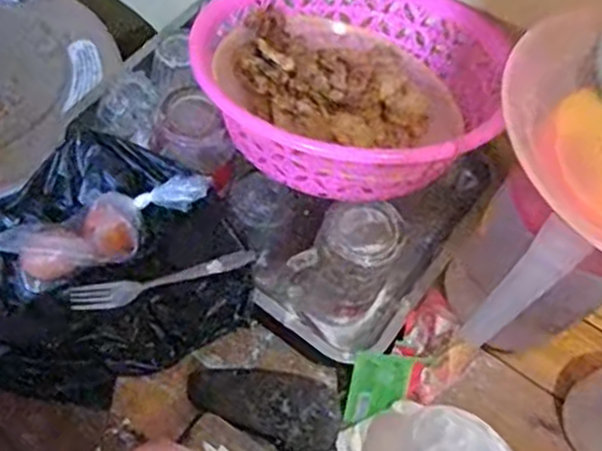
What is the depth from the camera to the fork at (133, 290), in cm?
62.8
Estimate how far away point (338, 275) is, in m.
0.59
